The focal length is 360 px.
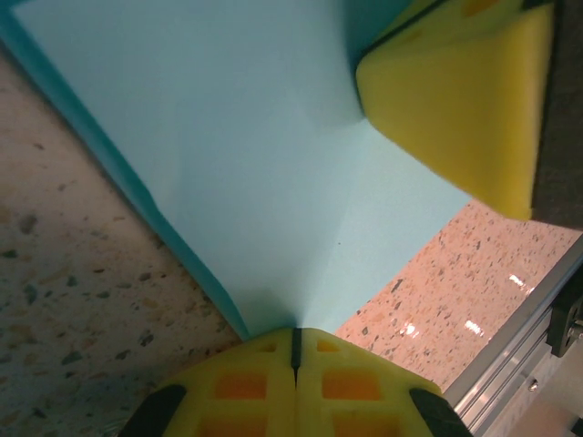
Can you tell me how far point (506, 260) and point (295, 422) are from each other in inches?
5.85

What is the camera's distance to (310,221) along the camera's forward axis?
8.3cm

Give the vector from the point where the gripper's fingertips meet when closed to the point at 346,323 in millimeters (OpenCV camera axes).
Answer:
(15, -2, 14)

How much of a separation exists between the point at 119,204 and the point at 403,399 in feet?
0.19

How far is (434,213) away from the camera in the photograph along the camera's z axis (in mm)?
114

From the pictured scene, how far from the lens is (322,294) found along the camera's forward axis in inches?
3.73

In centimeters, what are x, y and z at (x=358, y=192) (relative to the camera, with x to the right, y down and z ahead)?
(1.7, -0.6, 9.0)

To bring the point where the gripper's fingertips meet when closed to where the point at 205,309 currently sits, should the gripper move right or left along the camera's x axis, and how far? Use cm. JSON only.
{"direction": "left", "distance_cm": 1.9}

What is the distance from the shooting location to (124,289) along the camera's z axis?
6.3 centimetres

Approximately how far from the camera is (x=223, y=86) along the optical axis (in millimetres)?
60

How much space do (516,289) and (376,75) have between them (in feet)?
0.56

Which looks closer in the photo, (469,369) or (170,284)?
(170,284)

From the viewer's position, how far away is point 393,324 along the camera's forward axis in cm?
12.3

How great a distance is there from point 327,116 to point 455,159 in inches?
1.08

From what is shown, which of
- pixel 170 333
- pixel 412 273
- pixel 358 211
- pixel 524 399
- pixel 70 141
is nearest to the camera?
pixel 70 141

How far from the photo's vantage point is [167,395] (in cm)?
6.1

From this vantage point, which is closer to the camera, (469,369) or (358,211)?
(358,211)

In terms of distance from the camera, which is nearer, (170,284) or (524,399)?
(170,284)

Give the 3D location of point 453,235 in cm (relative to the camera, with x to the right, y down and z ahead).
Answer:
(5.8, 0.6, 12.6)

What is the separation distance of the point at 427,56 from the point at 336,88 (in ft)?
0.08

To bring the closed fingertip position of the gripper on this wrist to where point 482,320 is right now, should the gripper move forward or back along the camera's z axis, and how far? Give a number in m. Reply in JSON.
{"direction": "forward", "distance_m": 0.080}

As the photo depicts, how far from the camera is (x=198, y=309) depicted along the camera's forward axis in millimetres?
74

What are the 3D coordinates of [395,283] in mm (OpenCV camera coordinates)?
(34, 21, 115)

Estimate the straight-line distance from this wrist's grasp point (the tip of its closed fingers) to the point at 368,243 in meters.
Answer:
0.03

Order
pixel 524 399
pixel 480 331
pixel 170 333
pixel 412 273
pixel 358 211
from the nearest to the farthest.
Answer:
pixel 170 333 → pixel 358 211 → pixel 412 273 → pixel 480 331 → pixel 524 399

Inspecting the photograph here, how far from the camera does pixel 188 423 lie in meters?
0.05

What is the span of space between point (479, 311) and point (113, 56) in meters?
0.18
